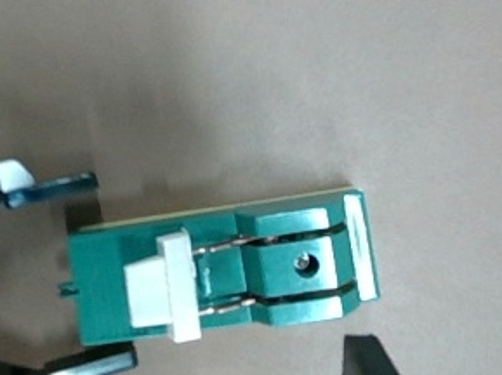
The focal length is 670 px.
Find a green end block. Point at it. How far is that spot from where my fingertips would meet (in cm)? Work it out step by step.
Where the fingertips would meet: at (144, 358), depth ≈ 16.4 cm
Green end block: at (282, 259), depth ≈ 24.2 cm
Ahead = object depth − fingertip depth = 24.2 − 16.4 = 7.8 cm
Right of the fingertips ≈ 4.5 cm
Down from the fingertips ≈ -0.7 cm
Total distance = √(ahead² + right² + down²) = √(7.8² + 4.5² + (-0.7)²) = 9.0 cm
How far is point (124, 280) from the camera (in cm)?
25.8
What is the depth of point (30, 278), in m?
0.29
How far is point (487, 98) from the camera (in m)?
0.29
